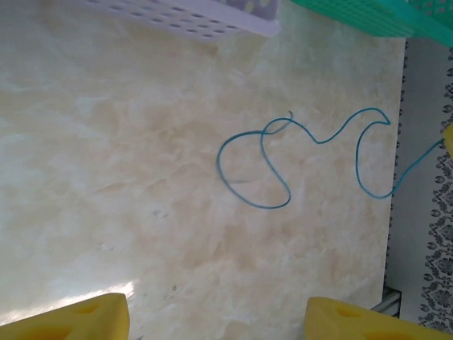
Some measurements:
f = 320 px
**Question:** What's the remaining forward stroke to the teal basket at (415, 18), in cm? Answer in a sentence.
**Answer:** Measured along the approach axis, the fingertips are short of the teal basket at (415, 18) by 25.5 centimeters.

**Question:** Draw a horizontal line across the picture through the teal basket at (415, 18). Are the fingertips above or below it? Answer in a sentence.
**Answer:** The fingertips appear below the teal basket at (415, 18) in the picture.

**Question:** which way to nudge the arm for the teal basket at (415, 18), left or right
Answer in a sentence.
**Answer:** Compared with the jaws, the teal basket at (415, 18) is off to the right.

